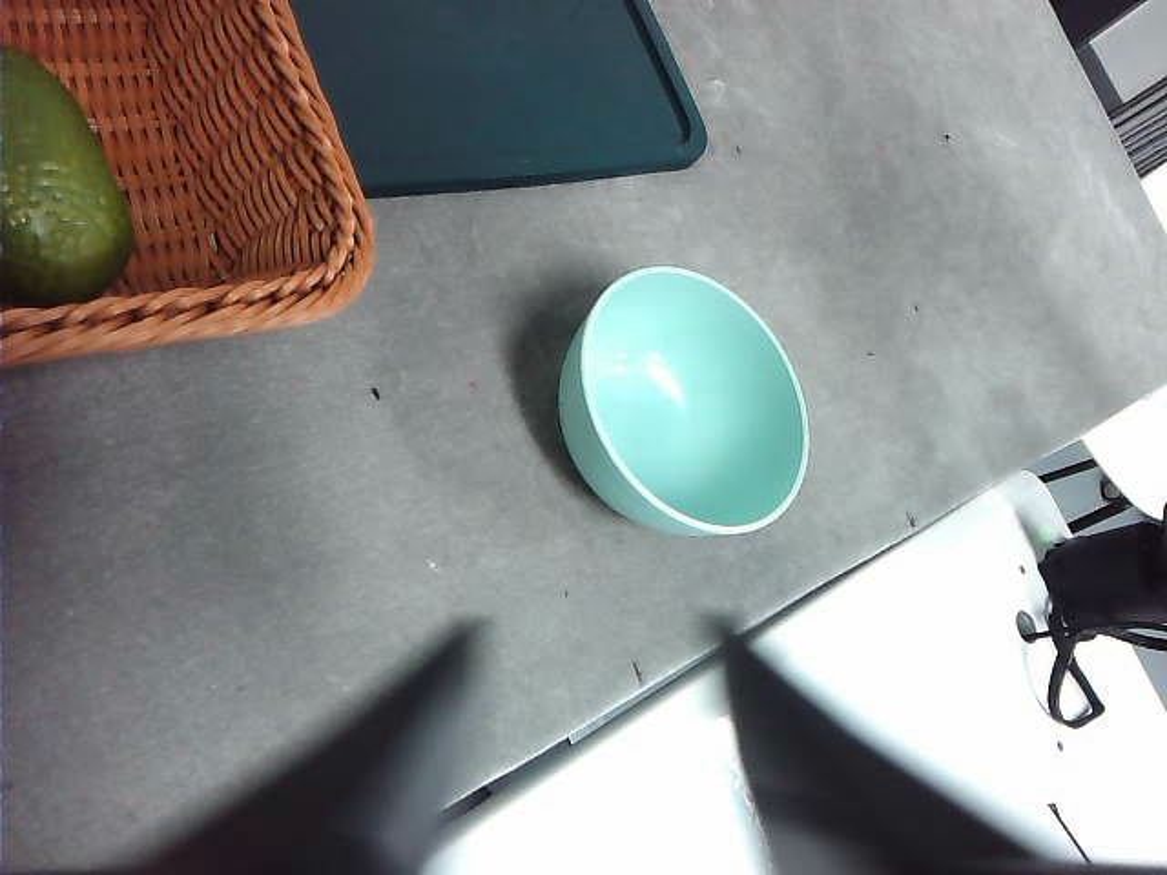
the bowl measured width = 4.7 inches.
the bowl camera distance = 16.1 inches.
